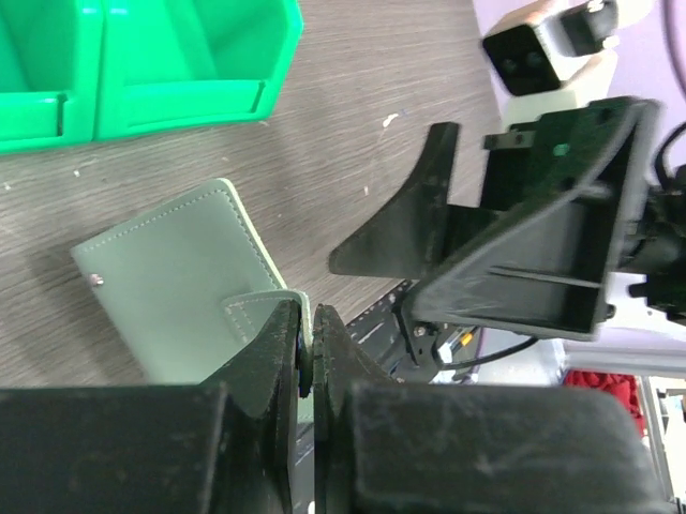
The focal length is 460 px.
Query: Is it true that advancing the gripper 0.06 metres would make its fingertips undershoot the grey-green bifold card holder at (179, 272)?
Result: No
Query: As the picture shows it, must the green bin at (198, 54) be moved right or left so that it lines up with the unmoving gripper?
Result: Right
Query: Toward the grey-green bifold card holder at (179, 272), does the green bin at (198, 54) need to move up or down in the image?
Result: Down
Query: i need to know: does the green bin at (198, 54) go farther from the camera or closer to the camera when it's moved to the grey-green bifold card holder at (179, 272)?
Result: Closer
